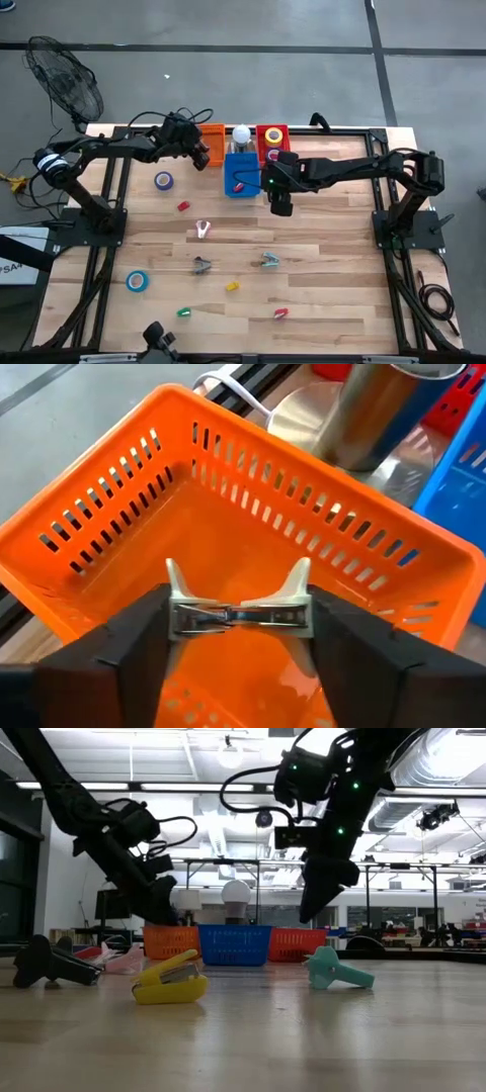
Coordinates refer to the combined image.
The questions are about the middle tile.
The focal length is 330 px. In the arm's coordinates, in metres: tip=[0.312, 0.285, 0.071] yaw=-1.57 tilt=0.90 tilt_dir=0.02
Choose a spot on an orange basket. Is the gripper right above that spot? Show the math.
Orange basket: at (117, 496)
Spot straight below the gripper: (235, 651)
Gap right in the picture ≈ -0.058 m
Gap up in the picture ≈ 0.067 m
Picture right, in the arm's axes = (cos(yaw), sin(yaw)) = (cos(-1.57), sin(-1.57)) = (0.001, -1.000)
Picture up, in the arm's axes = (-sin(yaw), cos(yaw)) = (1.000, 0.001)
Move = gap right × picture right + gap up × picture up = -0.058 × (0.001, -1.000) + 0.067 × (1.000, 0.001) = (0.067, 0.058) m
New position = tip + move = (0.312, 0.285) + (0.067, 0.058) = (0.379, 0.343) m
Distance to move = √(0.067² + 0.058²) = 0.089 m
Lined up (within 0.02 m)? 0.089 ≥ 0.02, so no
